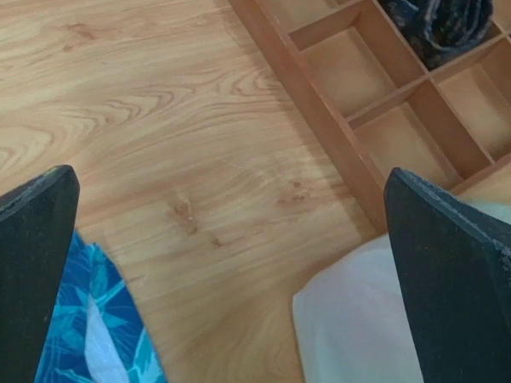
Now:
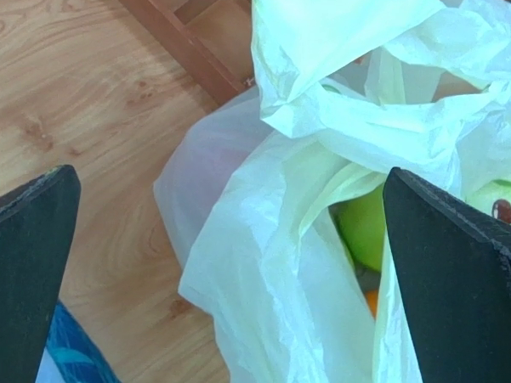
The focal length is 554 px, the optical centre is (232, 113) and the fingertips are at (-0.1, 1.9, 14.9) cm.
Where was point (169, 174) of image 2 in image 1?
[316, 296]
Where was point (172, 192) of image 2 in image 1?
[317, 319]
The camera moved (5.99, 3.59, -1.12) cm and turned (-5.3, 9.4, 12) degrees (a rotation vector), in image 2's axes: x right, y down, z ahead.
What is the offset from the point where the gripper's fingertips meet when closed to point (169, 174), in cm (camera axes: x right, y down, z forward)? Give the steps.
Match in image 1: (316, 296)
Lens distortion: small
Corrected for the turn = (316, 296) rotated by (5.3, -9.4, -12) degrees = (254, 227)
Disparity in x = 254 - 169 = 85 px
Pixels from centre = 254 - 232 = 22 px
Depth = (focal length × move right - pixels from centre × move ahead) / disparity = (554 × 5.99 - 22 × (-1.12)) / 85 = (3318.46 - (-24.64)) / 85 = 3343.1 / 85 = 39.3 cm
Right of the camera = (x - centre x) × depth / focal length = (169 - 232) × 39.3 / 554 = -4.5 cm
Down from the camera = (y - centre y) × depth / focal length = (174 - 113) × 39.3 / 554 = 4.3 cm
Offset = (right, down, depth) - fingertips = (-4.5, 4.3, 39.3) - (-0.1, 1.9, 14.9) = (-4.4, 2.4, 24.4) cm
Is that point where the fingertips would close? no
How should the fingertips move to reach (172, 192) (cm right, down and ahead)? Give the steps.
Match in image 1: (317, 319)
Lens distortion: small
Corrected for the turn = (317, 319) rotated by (5.3, -9.4, -12) degrees = (259, 248)
Disparity in x = 259 - 172 = 87 px
Pixels from centre = 259 - 232 = 27 px
Depth = (focal length × move right - pixels from centre × move ahead) / disparity = (554 × 5.99 - 27 × (-1.12)) / 87 = (3318.46 - (-30.24)) / 87 = 3348.7 / 87 = 38.5 cm
Right of the camera = (x - centre x) × depth / focal length = (172 - 232) × 38.5 / 554 = -4.2 cm
Down from the camera = (y - centre y) × depth / focal length = (192 - 113) × 38.5 / 554 = 5.5 cm
Offset = (right, down, depth) - fingertips = (-4.2, 5.5, 38.5) - (-0.1, 1.9, 14.9) = (-4.1, 3.6, 23.6) cm
Is that point where the fingertips would close? no
